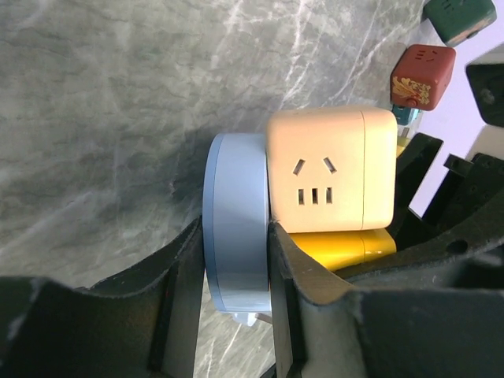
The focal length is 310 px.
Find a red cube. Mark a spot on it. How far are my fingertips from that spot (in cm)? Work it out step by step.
Where the fingertips would meet: pixel (238, 227), depth ~ 14.9 cm
Red cube: pixel (423, 75), depth ~ 36.5 cm
Forward = object depth - fingertip depth = 36.5 - 14.9 = 21.6 cm
Right of the fingertips ~ 21.2 cm
Down from the fingertips ~ -15.6 cm
Total distance = sqrt(forward**2 + right**2 + down**2) = sqrt(21.6**2 + 21.2**2 + (-15.6)**2) = 34.0 cm
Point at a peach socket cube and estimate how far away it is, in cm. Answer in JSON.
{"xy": [331, 168], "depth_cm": 13.6}
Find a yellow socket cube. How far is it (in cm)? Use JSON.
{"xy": [339, 248], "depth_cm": 15.0}
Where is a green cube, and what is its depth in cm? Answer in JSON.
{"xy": [458, 16], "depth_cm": 36.9}
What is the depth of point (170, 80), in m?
0.15
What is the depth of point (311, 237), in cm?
15.3
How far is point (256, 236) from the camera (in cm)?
13.2
